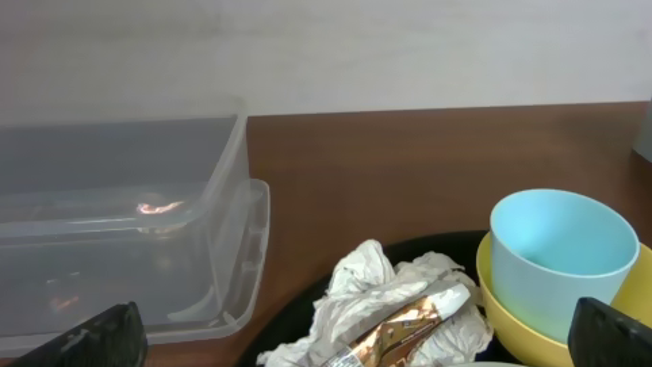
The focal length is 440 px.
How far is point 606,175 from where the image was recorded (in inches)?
17.61

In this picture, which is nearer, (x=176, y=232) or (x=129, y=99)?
(x=176, y=232)

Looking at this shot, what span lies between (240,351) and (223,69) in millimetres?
407

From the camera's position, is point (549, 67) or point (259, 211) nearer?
point (259, 211)

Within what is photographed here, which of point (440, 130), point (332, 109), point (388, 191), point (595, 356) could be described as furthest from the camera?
point (332, 109)

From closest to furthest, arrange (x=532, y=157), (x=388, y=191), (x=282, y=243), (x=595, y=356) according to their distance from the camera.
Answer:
1. (x=595, y=356)
2. (x=282, y=243)
3. (x=388, y=191)
4. (x=532, y=157)

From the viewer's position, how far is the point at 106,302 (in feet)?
0.981

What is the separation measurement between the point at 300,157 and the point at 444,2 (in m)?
0.270

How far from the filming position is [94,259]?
27.0 centimetres

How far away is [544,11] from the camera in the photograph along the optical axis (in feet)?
1.778

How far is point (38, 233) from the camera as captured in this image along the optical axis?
0.254 metres

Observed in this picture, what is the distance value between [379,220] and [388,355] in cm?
17.7

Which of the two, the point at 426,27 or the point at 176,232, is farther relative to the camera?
the point at 426,27

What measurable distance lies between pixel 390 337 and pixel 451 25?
443mm

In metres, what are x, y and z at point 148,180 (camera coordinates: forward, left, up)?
(0.457, 0.178, 0.003)

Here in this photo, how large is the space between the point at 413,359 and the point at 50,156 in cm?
39.4

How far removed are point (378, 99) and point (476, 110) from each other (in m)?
0.141

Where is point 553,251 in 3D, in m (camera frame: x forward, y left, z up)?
(0.278, -0.150, -0.044)

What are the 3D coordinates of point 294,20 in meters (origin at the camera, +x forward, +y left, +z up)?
(0.561, 0.040, 0.208)

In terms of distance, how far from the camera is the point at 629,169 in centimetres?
45.2

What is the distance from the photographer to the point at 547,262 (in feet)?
0.925

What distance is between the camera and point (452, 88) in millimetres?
601

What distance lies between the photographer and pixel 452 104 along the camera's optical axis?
613mm
